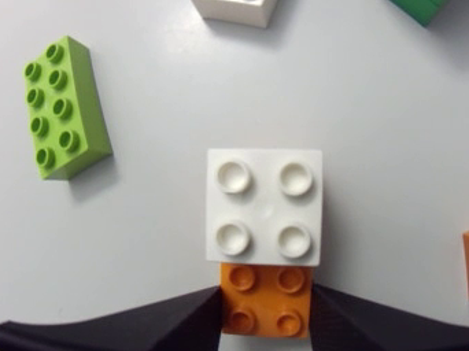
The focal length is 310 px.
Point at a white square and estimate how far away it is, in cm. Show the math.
Position in the image: (263, 180)
Edge pixels: (207, 207), (321, 207)
Apparent span = 321 - 207 = 114 px
Actual span ≈ 3.0 cm
Distance from the camera = focal length · actual span / apparent span = 310 · 3.0 / 114 = 8.2 cm
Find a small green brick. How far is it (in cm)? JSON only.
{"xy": [67, 128], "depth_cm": 11.0}
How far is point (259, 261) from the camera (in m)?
0.082
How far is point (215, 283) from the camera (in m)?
0.125
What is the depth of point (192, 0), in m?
0.104
